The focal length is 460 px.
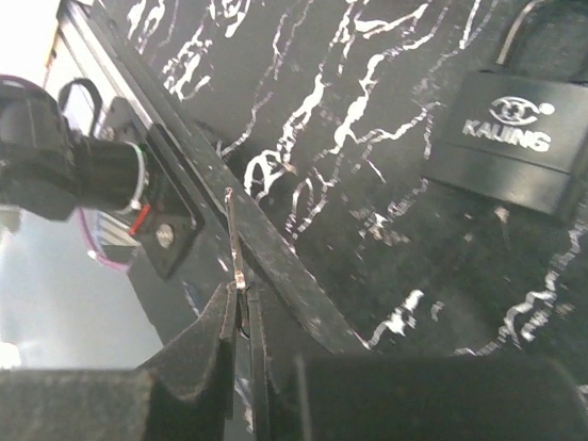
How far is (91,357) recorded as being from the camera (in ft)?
1.558

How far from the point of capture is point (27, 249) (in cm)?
63.0

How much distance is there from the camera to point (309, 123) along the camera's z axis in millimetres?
287

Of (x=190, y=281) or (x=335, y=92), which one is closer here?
(x=335, y=92)

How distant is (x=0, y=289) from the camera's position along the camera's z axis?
2.350 feet

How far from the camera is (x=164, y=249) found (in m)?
0.381

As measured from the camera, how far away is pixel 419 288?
23.2 cm

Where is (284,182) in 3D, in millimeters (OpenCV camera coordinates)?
(-7, -24, 298)

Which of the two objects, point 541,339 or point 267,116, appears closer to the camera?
point 541,339

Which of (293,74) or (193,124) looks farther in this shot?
(193,124)

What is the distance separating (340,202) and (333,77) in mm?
75

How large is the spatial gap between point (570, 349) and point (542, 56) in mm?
120

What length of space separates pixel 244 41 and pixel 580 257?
0.821ft

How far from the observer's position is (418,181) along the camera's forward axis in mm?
237

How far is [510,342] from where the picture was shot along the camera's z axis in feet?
0.668

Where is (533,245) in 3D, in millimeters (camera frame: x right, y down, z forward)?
(99, 11, 200)

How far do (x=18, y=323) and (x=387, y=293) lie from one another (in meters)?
0.621
